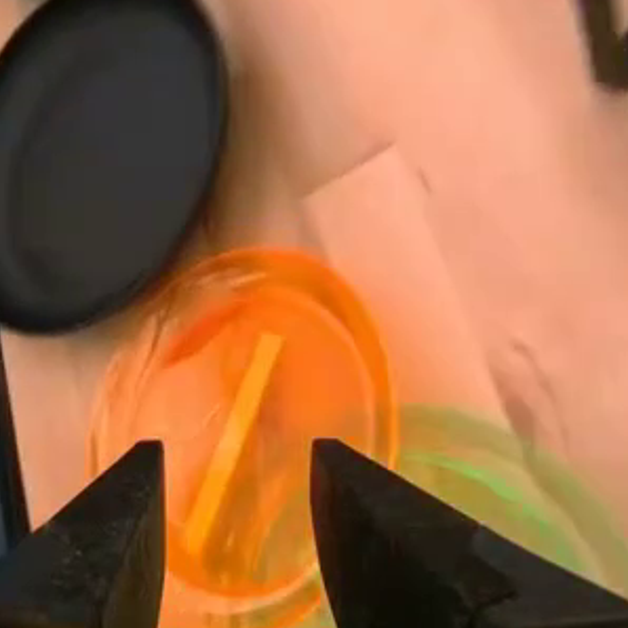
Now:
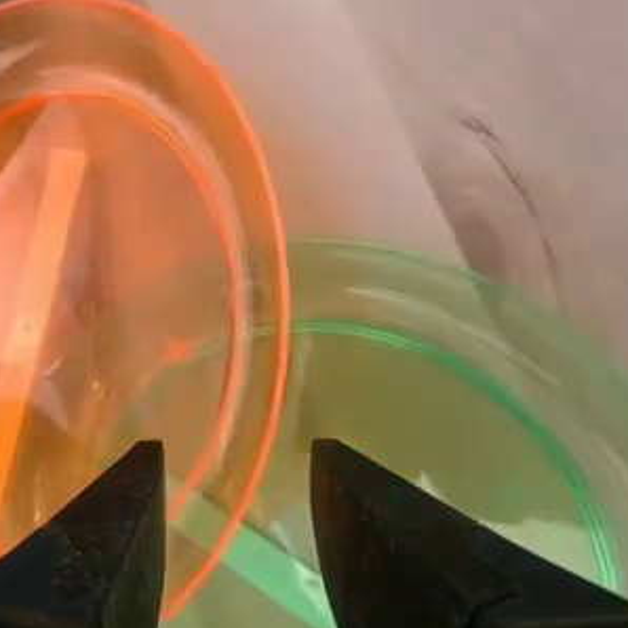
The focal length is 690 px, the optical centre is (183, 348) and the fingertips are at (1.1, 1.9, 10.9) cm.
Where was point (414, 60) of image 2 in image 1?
[486, 308]
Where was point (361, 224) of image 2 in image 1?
[446, 398]
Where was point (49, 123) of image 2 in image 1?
[261, 318]
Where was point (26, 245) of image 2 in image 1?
[236, 390]
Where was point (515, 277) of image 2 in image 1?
[540, 439]
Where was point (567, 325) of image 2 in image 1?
[573, 474]
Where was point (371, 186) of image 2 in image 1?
[456, 377]
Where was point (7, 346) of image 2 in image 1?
[215, 453]
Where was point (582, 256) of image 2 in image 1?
[583, 431]
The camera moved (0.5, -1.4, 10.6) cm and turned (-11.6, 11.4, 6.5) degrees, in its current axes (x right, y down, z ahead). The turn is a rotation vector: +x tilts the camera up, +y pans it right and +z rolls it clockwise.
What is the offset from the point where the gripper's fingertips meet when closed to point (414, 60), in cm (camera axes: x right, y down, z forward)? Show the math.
Match in image 1: (486, 308)
Lens distortion: small
Without the rotation = (486, 308) rotated by (11.6, -11.4, -6.5) degrees = (327, 145)
Disparity in x = 327 − 414 = -87 px
Pixels from centre = 327 − 183 = 144 px
Depth = (focal length × move right − pixels from centre × move ahead) / disparity = (690 × 0.5 − 144 × 10.6) / (-87) = (345 − 1526.4) / (-87) = -1181.4 / (-87) = 13.6 cm
Right of the camera = (x − centre x) × depth / focal length = (414 − 183) × 13.6 / 690 = 4.6 cm
Down from the camera = (y − centre y) × depth / focal length = (60 − 348) × 13.6 / 690 = -5.7 cm
Offset = (right, down, depth) − fingertips = (4.6, -5.7, 13.6) − (1.1, 1.9, 10.9) = (3.5, -7.6, 2.7) cm
Between the fingers? no
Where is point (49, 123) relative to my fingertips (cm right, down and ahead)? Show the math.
Match in image 1: (261, 318)
Lens distortion: small
Without the rotation = (261, 318) rotated by (11.6, -11.4, -6.5) degrees = (111, 174)
Disparity in x = 111 − 49 = 62 px
Pixels from centre = 111 − 183 = -72 px
Depth = (focal length × move right − pixels from centre × move ahead) / disparity = (690 × 0.5 − (-72) × 10.6) / 62 = (345 − (-763.2)) / 62 = 1108.2 / 62 = 17.9 cm
Right of the camera = (x − centre x) × depth / focal length = (49 − 183) × 17.9 / 690 = -3.5 cm
Down from the camera = (y − centre y) × depth / focal length = (123 − 348) × 17.9 / 690 = -5.8 cm
Offset = (right, down, depth) − fingertips = (-3.5, -5.8, 17.9) − (1.1, 1.9, 10.9) = (-4.6, -7.7, 7.0) cm
Between the fingers? no
